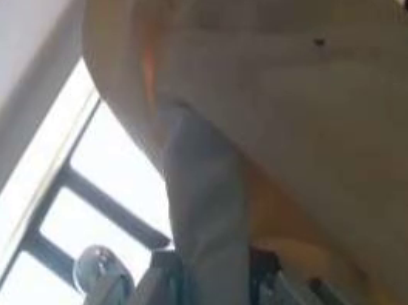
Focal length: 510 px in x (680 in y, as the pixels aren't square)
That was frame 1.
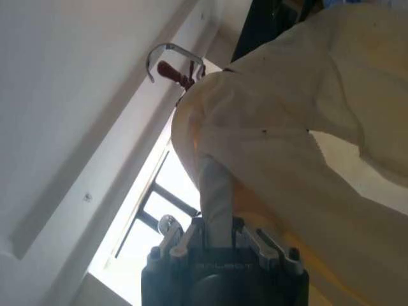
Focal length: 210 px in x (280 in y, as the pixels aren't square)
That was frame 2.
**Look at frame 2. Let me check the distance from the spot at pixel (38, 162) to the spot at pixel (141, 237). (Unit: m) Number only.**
2.76

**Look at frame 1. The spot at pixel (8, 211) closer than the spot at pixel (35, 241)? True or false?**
True.

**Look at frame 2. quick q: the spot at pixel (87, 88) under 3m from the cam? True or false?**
True.

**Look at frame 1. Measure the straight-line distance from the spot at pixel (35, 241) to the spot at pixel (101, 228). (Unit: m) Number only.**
0.62

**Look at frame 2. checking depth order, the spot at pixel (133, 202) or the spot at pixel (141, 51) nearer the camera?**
spot at pixel (141, 51)

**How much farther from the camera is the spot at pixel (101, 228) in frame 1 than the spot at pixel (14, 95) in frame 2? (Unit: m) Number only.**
3.08

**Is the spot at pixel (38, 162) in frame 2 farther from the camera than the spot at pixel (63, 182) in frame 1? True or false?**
False.

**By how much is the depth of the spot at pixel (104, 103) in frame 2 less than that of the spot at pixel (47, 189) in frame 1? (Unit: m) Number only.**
2.17

